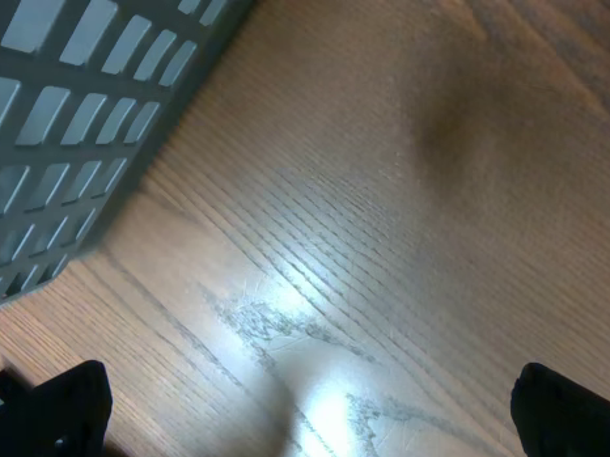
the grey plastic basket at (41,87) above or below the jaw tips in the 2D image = Above.
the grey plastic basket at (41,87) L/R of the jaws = Left.
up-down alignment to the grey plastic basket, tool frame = 0.055 m up.
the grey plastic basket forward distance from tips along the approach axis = 0.082 m.
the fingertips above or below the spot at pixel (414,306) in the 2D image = Below.
